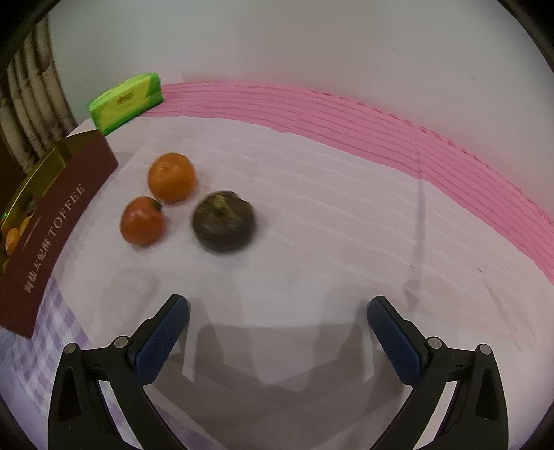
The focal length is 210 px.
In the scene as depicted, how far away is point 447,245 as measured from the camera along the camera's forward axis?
131 mm

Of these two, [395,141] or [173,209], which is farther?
[395,141]

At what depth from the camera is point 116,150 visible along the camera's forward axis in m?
0.207

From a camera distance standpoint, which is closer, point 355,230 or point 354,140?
point 355,230

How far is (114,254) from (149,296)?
0.169 feet

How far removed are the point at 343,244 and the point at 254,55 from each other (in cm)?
33.5

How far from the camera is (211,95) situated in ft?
0.903

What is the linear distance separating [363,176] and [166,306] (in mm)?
173

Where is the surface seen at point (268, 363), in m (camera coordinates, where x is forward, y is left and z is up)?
(0.095, 0.005, -0.066)

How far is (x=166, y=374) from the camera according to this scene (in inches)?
3.45

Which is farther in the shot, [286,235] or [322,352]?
[286,235]

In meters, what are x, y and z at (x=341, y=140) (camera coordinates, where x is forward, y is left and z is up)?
(0.197, -0.065, 0.096)

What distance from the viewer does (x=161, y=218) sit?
4.98 inches

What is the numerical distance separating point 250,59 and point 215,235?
33.0 centimetres

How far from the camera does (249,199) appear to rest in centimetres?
15.3

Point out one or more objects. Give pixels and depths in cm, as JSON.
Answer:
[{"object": "small red-orange fruit", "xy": [141, 220], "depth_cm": 11.5}, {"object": "pink mat", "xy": [381, 128], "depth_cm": 21.8}, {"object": "dark mangosteen", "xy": [224, 222], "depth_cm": 11.5}]

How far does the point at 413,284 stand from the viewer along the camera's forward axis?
0.381 ft

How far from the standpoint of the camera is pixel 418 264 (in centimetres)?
12.3
